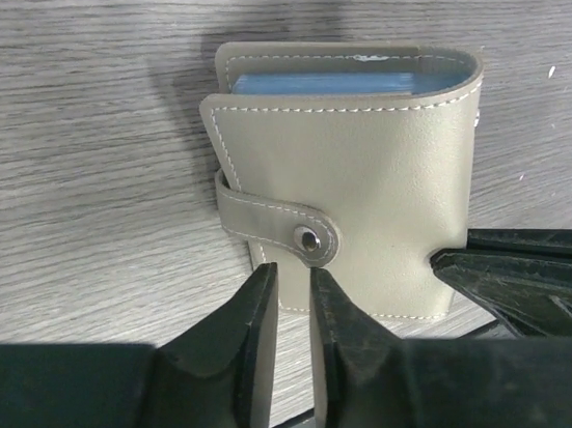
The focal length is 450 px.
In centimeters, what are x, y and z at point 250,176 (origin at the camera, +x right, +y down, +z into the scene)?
(-1.1, -1.2, 13.9)

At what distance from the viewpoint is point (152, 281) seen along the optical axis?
168mm

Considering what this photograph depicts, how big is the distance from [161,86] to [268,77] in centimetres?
3.3

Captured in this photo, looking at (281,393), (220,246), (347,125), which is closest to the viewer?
(347,125)

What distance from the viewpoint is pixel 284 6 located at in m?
0.14

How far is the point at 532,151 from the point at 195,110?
203mm

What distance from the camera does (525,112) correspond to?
0.766ft

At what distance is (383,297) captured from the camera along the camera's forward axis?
0.16 metres

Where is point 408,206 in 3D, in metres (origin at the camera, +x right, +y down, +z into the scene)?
(0.036, -0.002, 0.132)

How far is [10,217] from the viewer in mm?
133

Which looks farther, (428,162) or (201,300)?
(201,300)

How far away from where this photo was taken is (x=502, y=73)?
21.0 cm

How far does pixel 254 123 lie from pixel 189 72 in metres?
0.03

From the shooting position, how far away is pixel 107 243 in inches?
5.97

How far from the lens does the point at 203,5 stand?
0.13 meters

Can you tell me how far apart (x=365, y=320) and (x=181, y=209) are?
0.287 ft

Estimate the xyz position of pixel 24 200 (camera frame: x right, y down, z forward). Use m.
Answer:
(-0.076, -0.004, 0.132)

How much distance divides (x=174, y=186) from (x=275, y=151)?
43mm

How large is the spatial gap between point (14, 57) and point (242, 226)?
0.262 feet

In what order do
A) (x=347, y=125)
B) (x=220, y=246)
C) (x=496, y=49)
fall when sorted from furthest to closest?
1. (x=496, y=49)
2. (x=220, y=246)
3. (x=347, y=125)

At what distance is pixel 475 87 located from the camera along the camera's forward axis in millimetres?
109

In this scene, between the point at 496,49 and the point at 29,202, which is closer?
the point at 29,202

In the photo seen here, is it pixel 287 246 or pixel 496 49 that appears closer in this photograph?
pixel 287 246
